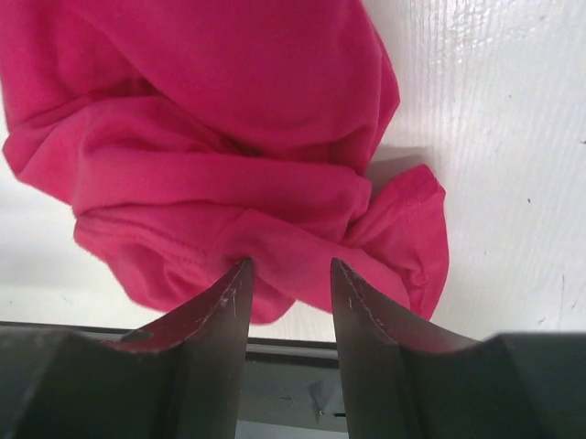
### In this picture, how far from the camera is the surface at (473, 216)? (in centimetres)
About 21.3 centimetres

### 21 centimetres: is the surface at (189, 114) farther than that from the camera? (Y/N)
N

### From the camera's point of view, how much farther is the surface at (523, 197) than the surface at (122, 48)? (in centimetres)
About 5.1 centimetres

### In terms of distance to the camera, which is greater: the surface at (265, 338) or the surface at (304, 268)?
The surface at (265, 338)

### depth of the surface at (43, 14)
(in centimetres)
About 15.2 centimetres

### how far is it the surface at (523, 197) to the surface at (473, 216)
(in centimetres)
About 2.7 centimetres

